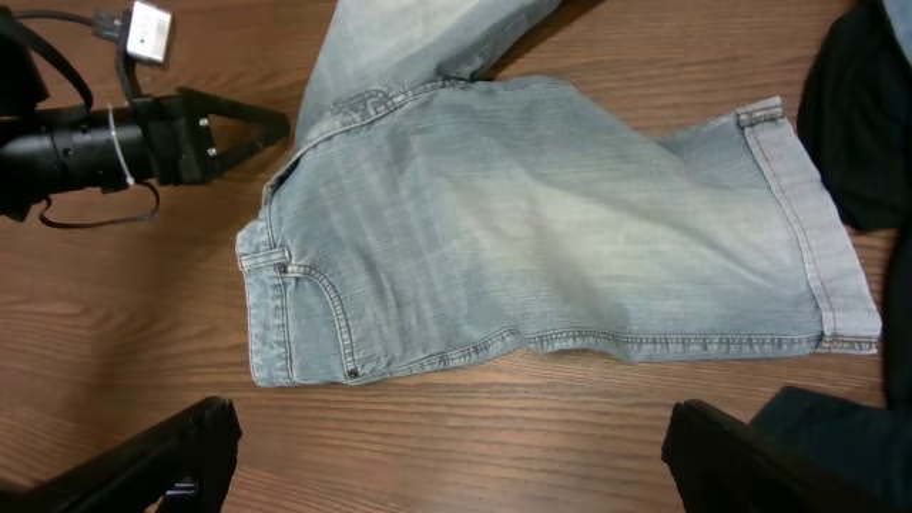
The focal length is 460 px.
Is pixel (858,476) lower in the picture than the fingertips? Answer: Yes.
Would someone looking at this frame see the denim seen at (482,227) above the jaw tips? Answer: Yes.
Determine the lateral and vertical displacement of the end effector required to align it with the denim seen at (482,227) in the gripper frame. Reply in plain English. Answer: You'd move 2.4 centimetres right and 7.2 centimetres down.
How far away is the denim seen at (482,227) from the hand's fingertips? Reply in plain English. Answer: 30.8 centimetres, roughly.
